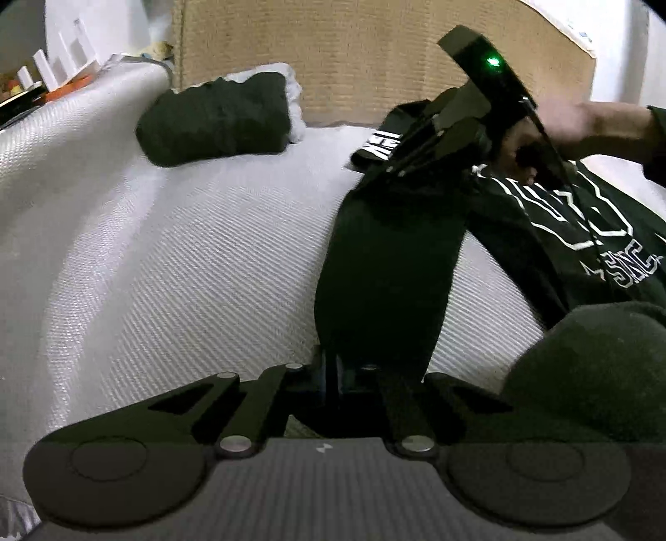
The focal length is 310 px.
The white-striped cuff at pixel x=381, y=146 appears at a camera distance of 42.8 cm.
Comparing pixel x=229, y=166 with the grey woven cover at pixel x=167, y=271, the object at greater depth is pixel x=229, y=166.
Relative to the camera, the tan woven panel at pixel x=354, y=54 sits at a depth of 44.4 cm.
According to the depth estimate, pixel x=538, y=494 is 3.8 cm from the camera.
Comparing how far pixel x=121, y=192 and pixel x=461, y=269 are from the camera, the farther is pixel x=121, y=192.
